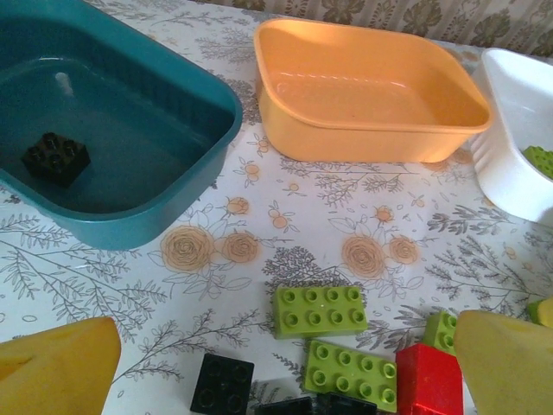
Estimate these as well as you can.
If the camera wanted to lean toward the dark teal tray located at 156,121, which way would it lean, right or left?
A. left
B. right
A
Which direction, left or right, would a camera pan that heads toward the dark teal tray located at 156,121?
A. right
B. left
B
